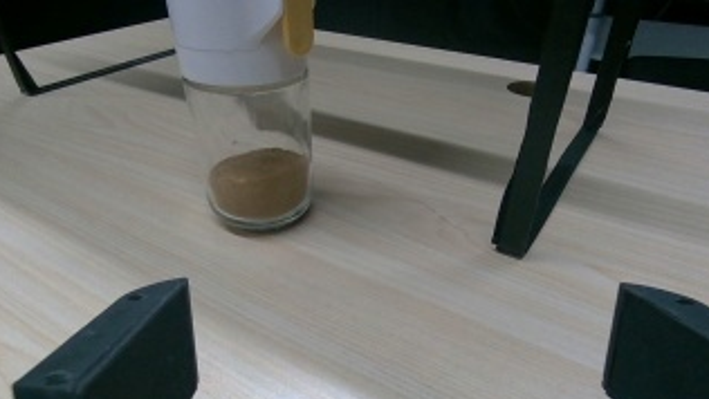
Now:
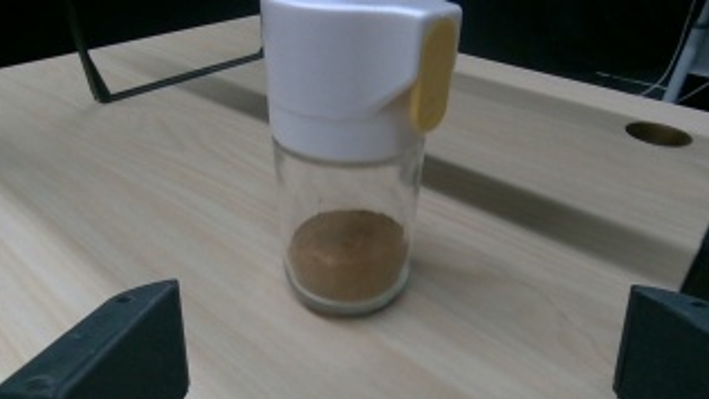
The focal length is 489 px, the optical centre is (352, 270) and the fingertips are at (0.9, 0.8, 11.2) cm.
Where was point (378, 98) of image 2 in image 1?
[258, 29]
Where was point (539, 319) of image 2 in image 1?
[423, 222]
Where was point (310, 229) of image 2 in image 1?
[227, 163]
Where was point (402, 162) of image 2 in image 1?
[289, 88]
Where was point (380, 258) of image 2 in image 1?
[283, 174]
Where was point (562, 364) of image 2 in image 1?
[440, 249]
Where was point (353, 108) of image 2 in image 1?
[240, 39]
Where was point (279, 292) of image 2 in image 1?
[205, 222]
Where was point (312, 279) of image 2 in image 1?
[229, 200]
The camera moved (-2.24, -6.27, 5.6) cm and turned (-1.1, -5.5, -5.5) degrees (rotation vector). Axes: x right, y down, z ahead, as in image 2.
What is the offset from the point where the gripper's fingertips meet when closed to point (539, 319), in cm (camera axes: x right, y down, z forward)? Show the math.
Match in image 1: (423, 222)
Lens distortion: small
With the camera's turn undone = (423, 222) rotated by (1.1, 5.5, 5.5) degrees = (477, 221)
Shift in y = 221 − 319 = -98 px
Pixels from centre = 221 − 270 = -49 px
Depth = (focal length × move down − pixels from centre × move ahead) / shift = (489 × (-6.27) − (-49) × 5.6) / (-98) = (-3066.03 − (-274.4)) / (-98) = -2791.63 / (-98) = 28.5 cm
Right of the camera = (x − centre x) × depth / focal length = (539 − 352) × 28.5 / 489 = 10.9 cm
Down from the camera = (y − centre y) × depth / focal length = (319 − 270) × 28.5 / 489 = 2.9 cm
Offset = (right, down, depth) − fingertips = (10.9, 2.9, 28.5) − (0.9, 0.8, 11.2) = (10.0, 2.1, 17.3) cm
Between the fingers? no
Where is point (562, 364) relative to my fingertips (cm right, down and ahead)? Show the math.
Match in image 1: (440, 249)
Lens distortion: small
With the camera's turn undone = (440, 249) rotated by (1.1, 5.5, 5.5) degrees = (492, 250)
Shift in y = 250 − 364 = -114 px
Pixels from centre = 250 − 270 = -20 px
Depth = (focal length × move down − pixels from centre × move ahead) / shift = (489 × (-6.27) − (-20) × 5.6) / (-114) = (-3066.03 − (-112)) / (-114) = -2954.03 / (-114) = 25.9 cm
Right of the camera = (x − centre x) × depth / focal length = (562 − 352) × 25.9 / 489 = 11.1 cm
Down from the camera = (y − centre y) × depth / focal length = (364 − 270) × 25.9 / 489 = 5.0 cm
Offset = (right, down, depth) − fingertips = (11.1, 5.0, 25.9) − (0.9, 0.8, 11.2) = (10.2, 4.2, 14.7) cm
Between the fingers? no
